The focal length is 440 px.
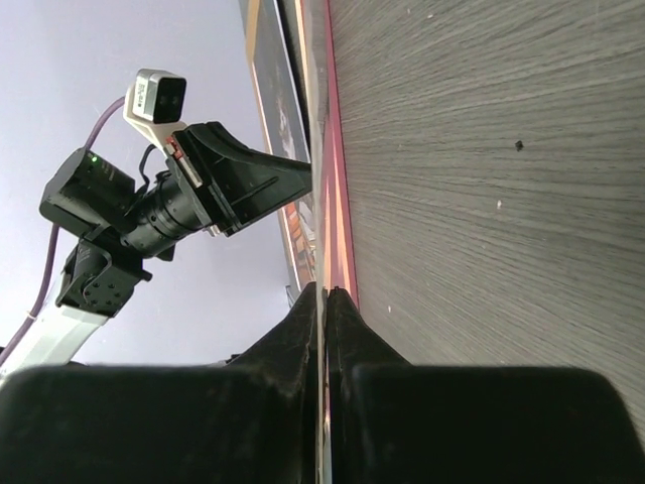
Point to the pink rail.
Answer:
[339,232]

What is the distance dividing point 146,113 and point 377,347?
35.3 cm

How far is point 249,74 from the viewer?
2.858 feet

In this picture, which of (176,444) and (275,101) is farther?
(275,101)

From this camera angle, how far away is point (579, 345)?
144mm

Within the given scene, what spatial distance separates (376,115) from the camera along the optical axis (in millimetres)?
277

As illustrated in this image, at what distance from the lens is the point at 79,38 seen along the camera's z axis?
79.2 cm

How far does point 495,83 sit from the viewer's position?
15.9 cm

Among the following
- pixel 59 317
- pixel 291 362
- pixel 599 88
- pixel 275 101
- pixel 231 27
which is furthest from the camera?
pixel 231 27

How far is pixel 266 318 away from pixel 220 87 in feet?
1.66

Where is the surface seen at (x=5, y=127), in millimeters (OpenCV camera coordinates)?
(-572, -207, 796)

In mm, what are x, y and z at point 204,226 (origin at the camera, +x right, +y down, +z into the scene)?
(-103, -14, 385)

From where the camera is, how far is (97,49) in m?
0.80

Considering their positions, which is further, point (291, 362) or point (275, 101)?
point (275, 101)

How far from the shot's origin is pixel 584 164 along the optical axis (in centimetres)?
12.7

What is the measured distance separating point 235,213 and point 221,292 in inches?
24.26

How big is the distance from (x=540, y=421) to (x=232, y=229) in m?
0.37

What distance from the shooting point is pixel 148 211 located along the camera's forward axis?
1.350ft
